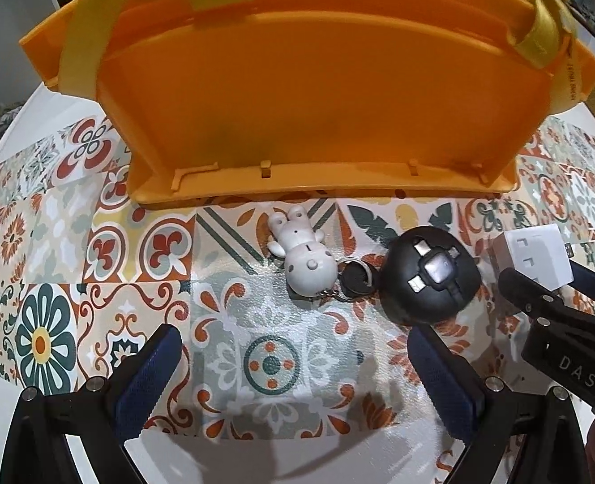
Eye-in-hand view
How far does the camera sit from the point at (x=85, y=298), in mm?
147 mm.
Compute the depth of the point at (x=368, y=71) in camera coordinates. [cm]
9.6 cm.
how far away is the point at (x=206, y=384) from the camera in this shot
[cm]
13.0 cm.
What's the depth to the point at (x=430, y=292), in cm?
12.4 cm.
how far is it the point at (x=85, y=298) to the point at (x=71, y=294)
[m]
0.017 m.
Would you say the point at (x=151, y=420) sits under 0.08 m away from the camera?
No.
